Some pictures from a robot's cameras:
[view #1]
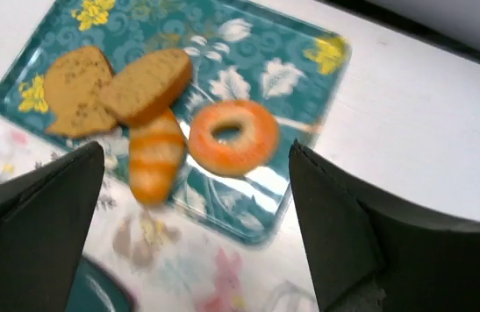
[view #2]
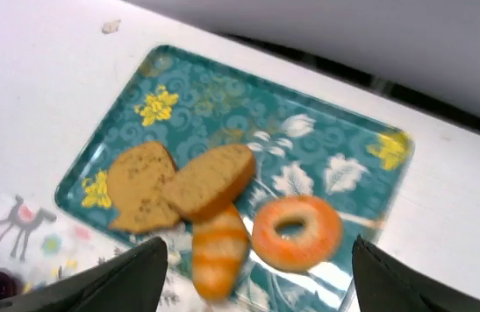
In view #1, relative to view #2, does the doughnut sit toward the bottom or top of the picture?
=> top
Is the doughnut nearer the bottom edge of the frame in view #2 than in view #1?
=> yes
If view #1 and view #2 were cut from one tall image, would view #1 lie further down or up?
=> down
